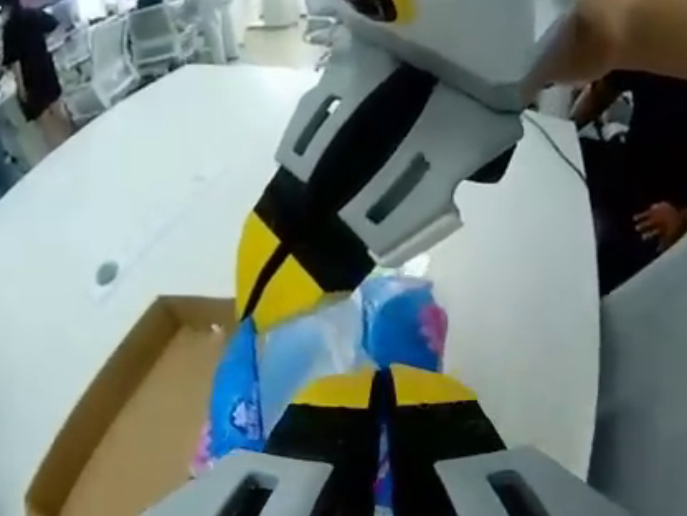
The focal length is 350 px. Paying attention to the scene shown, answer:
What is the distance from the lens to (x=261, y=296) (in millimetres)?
135

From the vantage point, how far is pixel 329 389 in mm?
96

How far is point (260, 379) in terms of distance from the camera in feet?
0.422

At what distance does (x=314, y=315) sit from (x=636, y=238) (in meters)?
0.861

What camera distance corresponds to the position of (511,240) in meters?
0.406

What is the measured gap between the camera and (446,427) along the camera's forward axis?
7.1cm

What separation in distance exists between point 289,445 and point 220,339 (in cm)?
24.4

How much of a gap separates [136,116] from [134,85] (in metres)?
1.876

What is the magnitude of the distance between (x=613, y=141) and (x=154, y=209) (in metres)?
1.258

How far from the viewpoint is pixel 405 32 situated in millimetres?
78

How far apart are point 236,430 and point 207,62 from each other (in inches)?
152.47

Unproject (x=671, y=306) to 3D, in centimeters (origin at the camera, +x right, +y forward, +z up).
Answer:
(31.8, 22.9, -6.4)

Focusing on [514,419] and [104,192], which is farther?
[104,192]

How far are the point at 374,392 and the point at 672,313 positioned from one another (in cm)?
33.4

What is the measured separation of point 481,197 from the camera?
0.461 metres

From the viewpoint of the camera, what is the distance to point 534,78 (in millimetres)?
74

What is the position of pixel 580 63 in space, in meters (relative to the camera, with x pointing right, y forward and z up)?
(0.095, 0.100, 0.076)

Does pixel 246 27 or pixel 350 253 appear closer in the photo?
pixel 350 253

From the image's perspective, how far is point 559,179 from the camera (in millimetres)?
481

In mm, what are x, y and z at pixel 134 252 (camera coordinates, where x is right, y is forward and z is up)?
(-294, 427, -1)

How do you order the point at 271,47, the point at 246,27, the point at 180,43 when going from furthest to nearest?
1. the point at 246,27
2. the point at 271,47
3. the point at 180,43

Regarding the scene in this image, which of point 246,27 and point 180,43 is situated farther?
point 246,27

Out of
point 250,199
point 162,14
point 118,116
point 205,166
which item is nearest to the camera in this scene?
point 250,199
